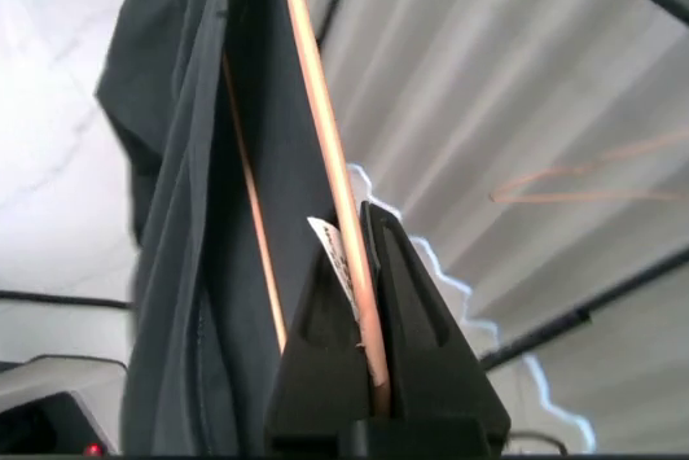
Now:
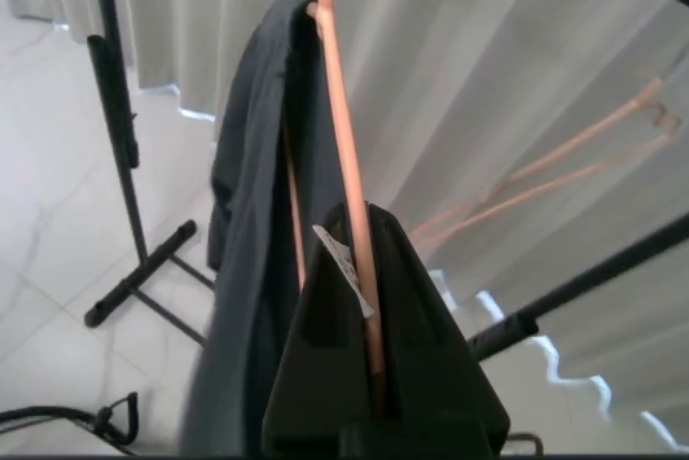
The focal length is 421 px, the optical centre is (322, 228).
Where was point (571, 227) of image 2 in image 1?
[635, 303]
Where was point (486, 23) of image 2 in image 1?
[595, 106]
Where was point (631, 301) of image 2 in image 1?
[682, 395]
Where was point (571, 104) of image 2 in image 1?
[656, 187]
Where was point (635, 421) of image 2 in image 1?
out of view
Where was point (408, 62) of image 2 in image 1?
[519, 126]
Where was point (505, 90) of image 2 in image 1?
[599, 164]
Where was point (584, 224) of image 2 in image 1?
[648, 303]
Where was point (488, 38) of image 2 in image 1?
[594, 118]
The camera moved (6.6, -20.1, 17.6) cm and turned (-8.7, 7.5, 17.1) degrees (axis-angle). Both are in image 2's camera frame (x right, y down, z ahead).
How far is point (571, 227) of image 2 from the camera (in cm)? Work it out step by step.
In image 1: (635, 303)
Lens distortion: small
Corrected for the turn = (635, 303) rotated by (8.7, -7.5, -17.1) degrees = (556, 156)
Shift in y = 156 − 227 = -71 px
Pixels from centre = 156 − 228 = -72 px
Depth = (focal length × move down − pixels from centre × move ahead) ÷ shift = (421 × (-20.1) − (-72) × 17.6) ÷ (-71) = (-8462.1 − (-1267.2)) ÷ (-71) = -7194.9 ÷ (-71) = 101.3 cm
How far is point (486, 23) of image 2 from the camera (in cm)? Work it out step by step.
In image 1: (595, 106)
Lens distortion: small
Corrected for the turn = (595, 106) rotated by (8.7, -7.5, -17.1) degrees = (483, -24)
Shift in y = -24 − 23 = -47 px
Pixels from centre = -24 − 228 = -252 px
Depth = (focal length × move down − pixels from centre × move ahead) ÷ shift = (421 × (-20.1) − (-252) × 17.6) ÷ (-47) = (-8462.1 − (-4435.2)) ÷ (-47) = -4026.9 ÷ (-47) = 85.7 cm
